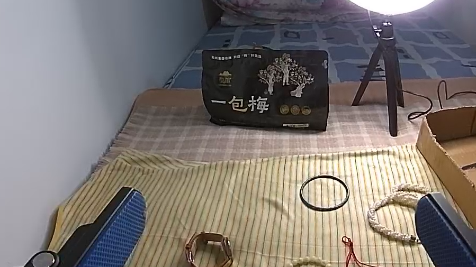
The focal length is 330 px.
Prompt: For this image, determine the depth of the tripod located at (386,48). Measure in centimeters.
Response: Approximately 57 cm

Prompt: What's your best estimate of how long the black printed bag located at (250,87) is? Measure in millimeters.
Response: Approximately 239 mm

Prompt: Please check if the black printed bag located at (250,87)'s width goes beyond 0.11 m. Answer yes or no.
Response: Yes

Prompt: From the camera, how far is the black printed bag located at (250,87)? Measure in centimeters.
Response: Approximately 60 cm

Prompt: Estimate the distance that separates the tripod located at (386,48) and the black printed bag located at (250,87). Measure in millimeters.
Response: Approximately 258 mm

